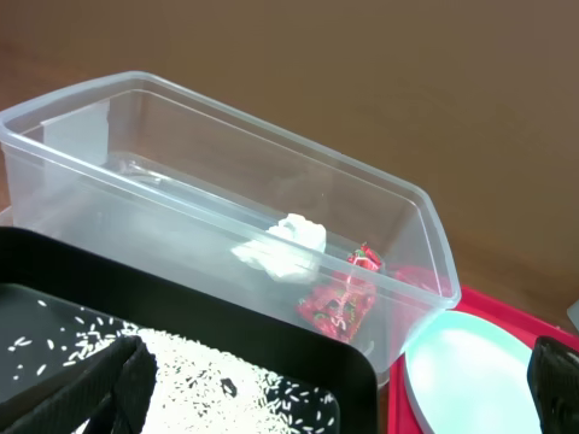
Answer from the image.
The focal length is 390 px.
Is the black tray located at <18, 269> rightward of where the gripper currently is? no
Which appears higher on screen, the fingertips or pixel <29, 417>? the fingertips
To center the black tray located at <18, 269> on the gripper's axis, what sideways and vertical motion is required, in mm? left by 212 millimeters and down by 70 millimeters
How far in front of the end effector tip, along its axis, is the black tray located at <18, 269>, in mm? 142 millimeters
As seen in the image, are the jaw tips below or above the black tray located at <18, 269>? below
